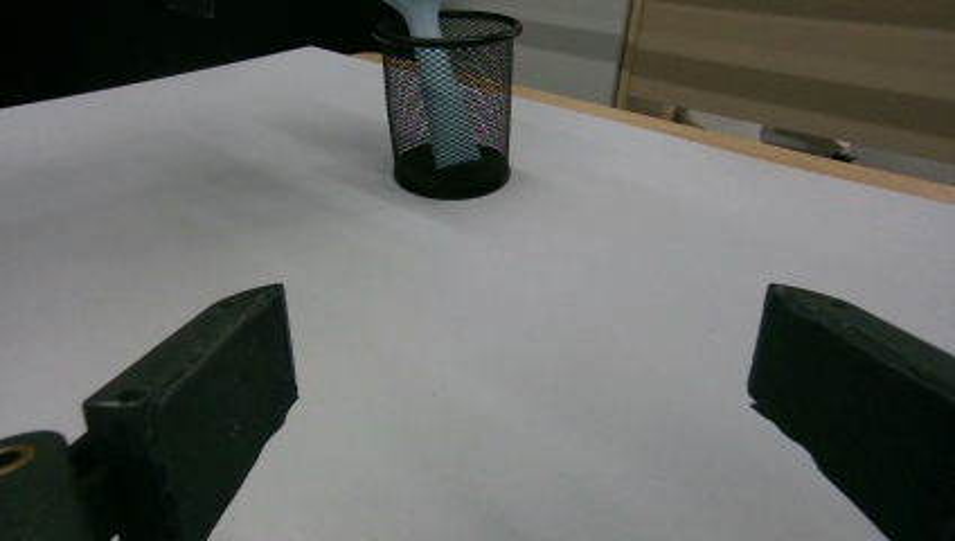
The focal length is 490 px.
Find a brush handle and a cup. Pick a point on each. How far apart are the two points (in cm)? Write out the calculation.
Brush handle: pixel (442, 111), depth ≈ 28.9 cm
Cup: pixel (489, 91), depth ≈ 29.2 cm
Gap in the image plane ≈ 3.1 cm
Depth gap = 29.2 - 28.9 = 0.3 cm
Straight-line distance = sqrt(gap in the image plane^2 + depth gap^2) = sqrt(3.1^2 + 0.3^2) = 3.1 cm
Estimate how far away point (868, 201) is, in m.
0.327
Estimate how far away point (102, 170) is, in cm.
34.9
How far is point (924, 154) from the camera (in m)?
1.123
